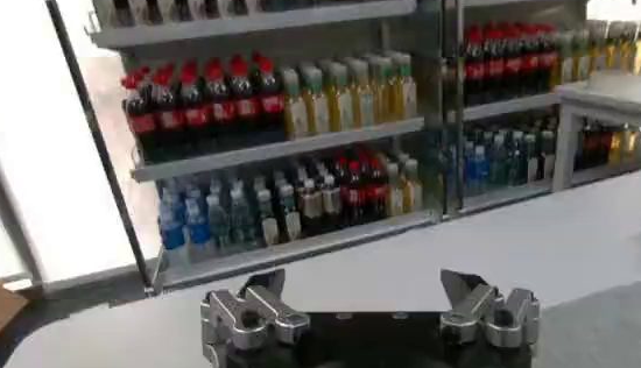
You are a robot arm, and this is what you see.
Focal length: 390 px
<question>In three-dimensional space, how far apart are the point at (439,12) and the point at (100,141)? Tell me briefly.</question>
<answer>~94.1 cm</answer>
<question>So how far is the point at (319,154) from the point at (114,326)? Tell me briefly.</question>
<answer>approx 108.1 cm</answer>
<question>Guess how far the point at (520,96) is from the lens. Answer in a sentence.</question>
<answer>It's roughly 130.0 cm from the lens.</answer>
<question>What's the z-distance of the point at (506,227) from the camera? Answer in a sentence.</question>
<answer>The point at (506,227) sits about 44.5 cm away.</answer>
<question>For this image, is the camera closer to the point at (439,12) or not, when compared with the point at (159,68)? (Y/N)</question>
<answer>Y</answer>
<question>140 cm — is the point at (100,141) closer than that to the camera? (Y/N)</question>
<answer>Y</answer>
